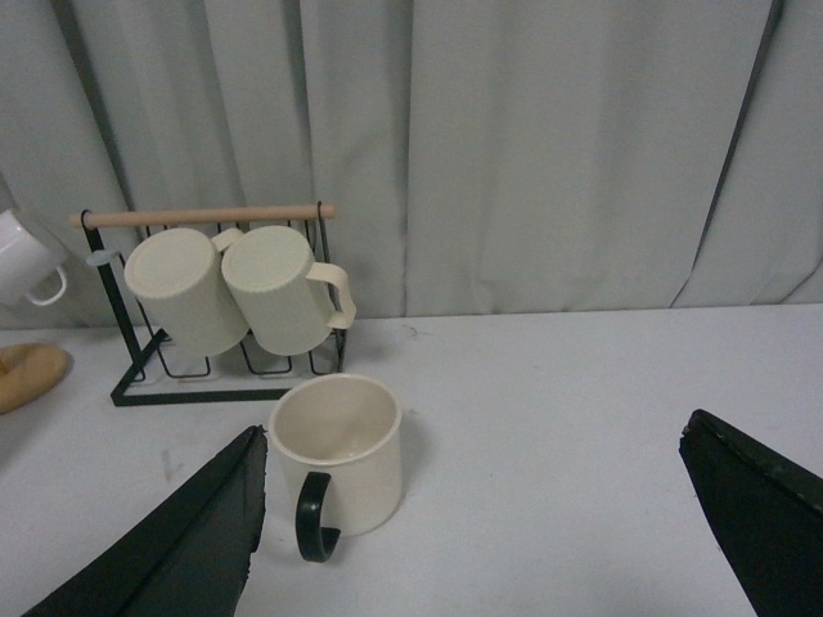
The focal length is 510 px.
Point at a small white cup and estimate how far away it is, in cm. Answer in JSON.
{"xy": [172, 270], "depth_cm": 41.4}
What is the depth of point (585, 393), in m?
0.501
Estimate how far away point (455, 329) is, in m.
0.603
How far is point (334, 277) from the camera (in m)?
0.421
